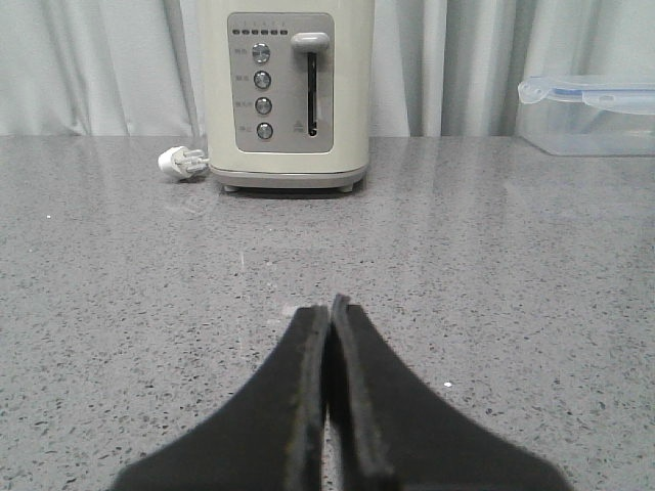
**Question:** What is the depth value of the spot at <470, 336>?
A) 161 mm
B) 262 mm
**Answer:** B) 262 mm

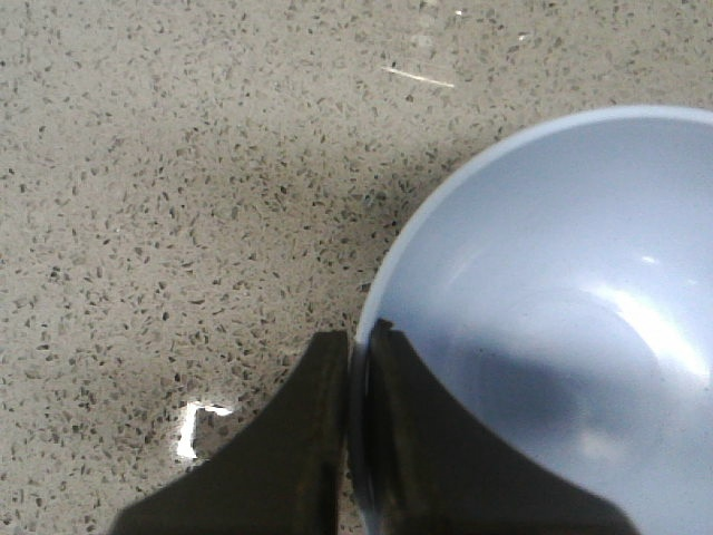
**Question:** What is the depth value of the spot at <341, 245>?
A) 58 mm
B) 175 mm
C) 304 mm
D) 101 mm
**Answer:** B) 175 mm

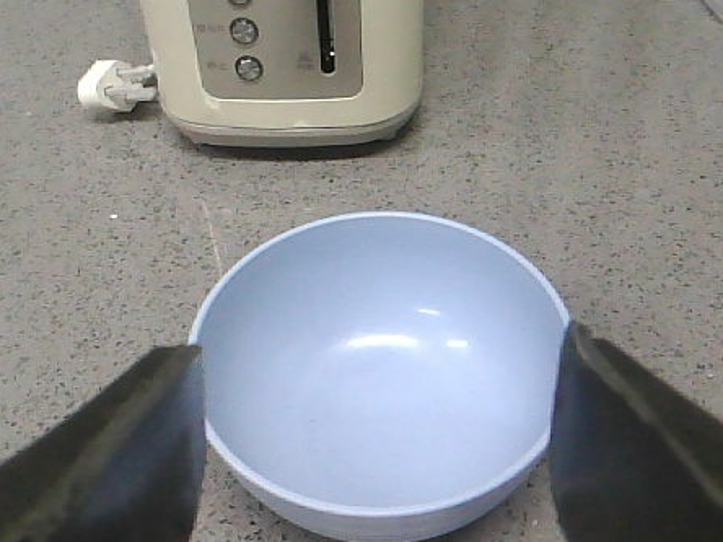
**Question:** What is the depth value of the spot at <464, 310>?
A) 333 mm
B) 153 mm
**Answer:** A) 333 mm

